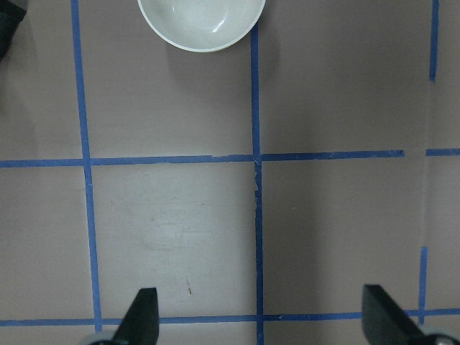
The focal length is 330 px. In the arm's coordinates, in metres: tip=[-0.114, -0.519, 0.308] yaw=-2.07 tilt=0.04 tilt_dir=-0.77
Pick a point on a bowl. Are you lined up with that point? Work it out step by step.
Bowl: pixel (195, 25)
Spot straight below the gripper: (240, 198)
Error right in the picture ≈ -0.055 m
Error up in the picture ≈ 0.237 m
Picture right, in the arm's axes = (cos(yaw), sin(yaw)) = (cos(-2.07), sin(-2.07)) = (-0.479, -0.878)
Picture up, in the arm's axes = (-sin(yaw), cos(yaw)) = (0.878, -0.479)
Move = error right * picture right + error up * picture up = -0.055 * (-0.479, -0.878) + 0.237 * (0.878, -0.479) = (0.234, -0.065) m
New position = tip + move = (-0.114, -0.519) + (0.234, -0.065) = (0.120, -0.584) m
Distance to move = sqrt(0.234^2 + (-0.065)^2) = 0.243 m
Lined up (within 0.02 m)? 0.243 >= 0.02, so no
